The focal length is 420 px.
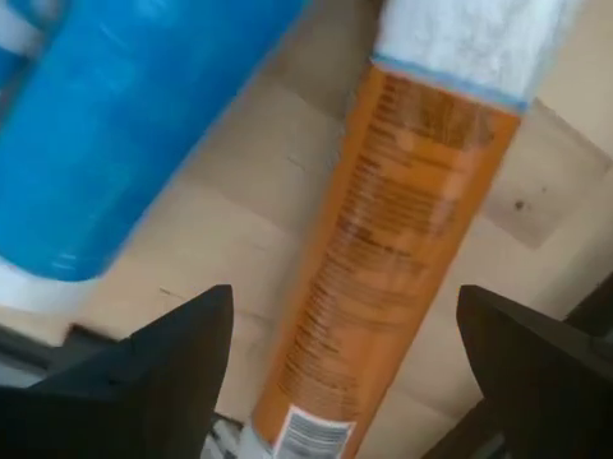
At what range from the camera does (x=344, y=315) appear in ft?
0.418

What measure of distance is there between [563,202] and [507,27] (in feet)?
0.308

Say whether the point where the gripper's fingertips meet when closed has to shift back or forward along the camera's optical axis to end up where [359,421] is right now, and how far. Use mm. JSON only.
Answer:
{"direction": "forward", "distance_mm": 36}

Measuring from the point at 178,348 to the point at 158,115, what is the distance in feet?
0.195

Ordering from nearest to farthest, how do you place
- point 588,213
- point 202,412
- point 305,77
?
point 202,412 < point 305,77 < point 588,213

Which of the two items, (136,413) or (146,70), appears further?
(146,70)

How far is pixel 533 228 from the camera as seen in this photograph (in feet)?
0.549

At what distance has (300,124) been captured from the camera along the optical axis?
14.6 cm

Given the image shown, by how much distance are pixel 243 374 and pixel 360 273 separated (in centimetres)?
9.8

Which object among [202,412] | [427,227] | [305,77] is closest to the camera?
[202,412]

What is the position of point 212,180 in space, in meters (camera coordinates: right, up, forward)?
(-0.035, 0.018, 0.153)

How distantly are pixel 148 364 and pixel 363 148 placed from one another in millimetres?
76

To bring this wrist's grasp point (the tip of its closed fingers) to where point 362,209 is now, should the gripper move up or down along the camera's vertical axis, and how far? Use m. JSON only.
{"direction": "up", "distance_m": 0.025}

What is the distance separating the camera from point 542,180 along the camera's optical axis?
0.159m

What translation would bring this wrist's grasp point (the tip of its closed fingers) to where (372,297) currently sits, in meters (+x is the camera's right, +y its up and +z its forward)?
(0.009, -0.001, 0.016)

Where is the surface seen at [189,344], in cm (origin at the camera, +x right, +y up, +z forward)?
(-2.1, -2.1, 7.5)

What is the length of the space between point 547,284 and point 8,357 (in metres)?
0.239

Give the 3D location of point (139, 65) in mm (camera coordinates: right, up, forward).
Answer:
(-38, 38, 95)

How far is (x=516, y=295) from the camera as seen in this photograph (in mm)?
180

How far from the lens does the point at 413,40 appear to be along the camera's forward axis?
0.331 ft

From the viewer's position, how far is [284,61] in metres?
0.137

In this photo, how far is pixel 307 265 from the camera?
0.439 feet

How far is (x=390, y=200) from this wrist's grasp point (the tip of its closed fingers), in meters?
0.030

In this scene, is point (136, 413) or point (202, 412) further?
point (202, 412)

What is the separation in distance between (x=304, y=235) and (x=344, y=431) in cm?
7.3

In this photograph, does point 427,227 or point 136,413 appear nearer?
point 136,413

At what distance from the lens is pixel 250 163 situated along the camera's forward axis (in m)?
0.151
